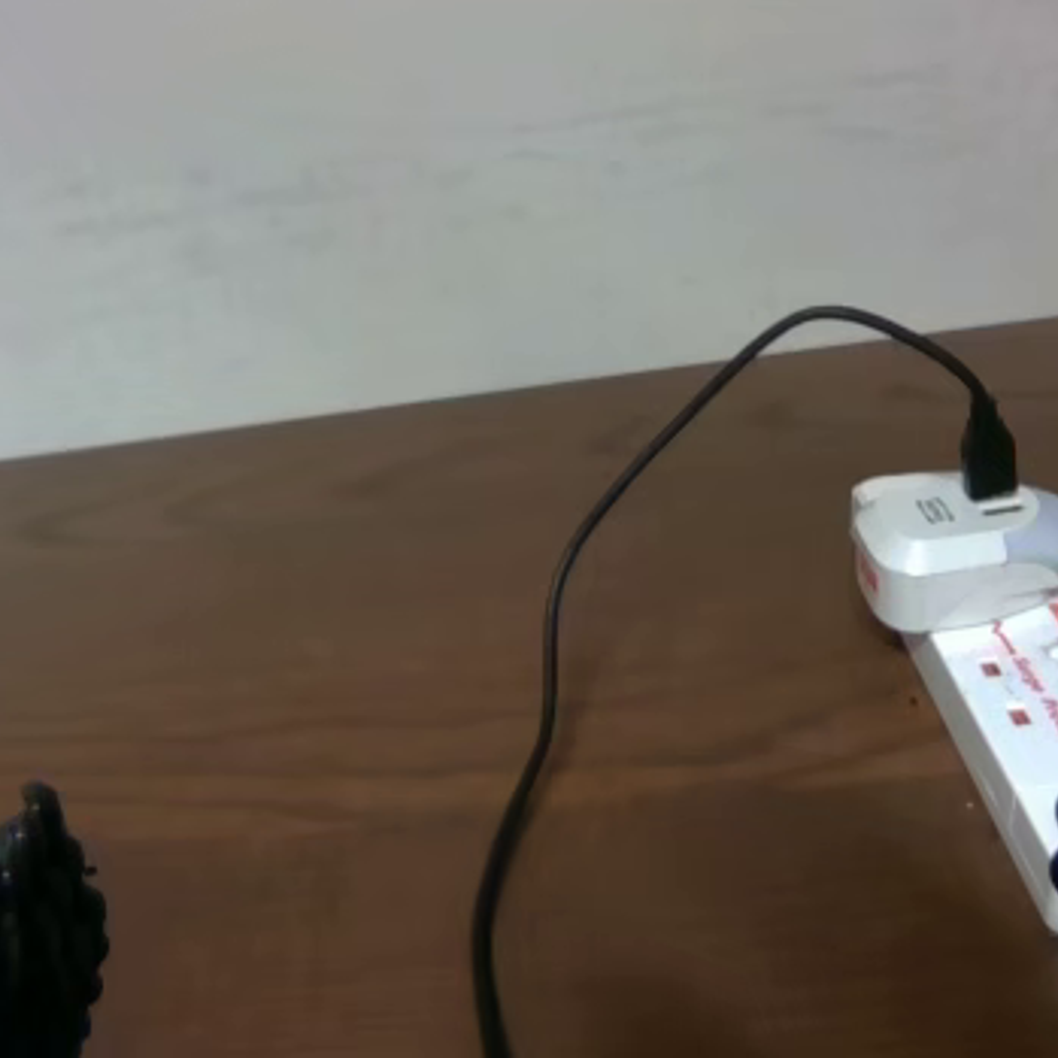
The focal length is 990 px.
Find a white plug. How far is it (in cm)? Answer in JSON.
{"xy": [965, 559], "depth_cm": 32.0}
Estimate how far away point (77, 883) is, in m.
0.10
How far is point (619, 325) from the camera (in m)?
0.60
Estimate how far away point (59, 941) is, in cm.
9.2
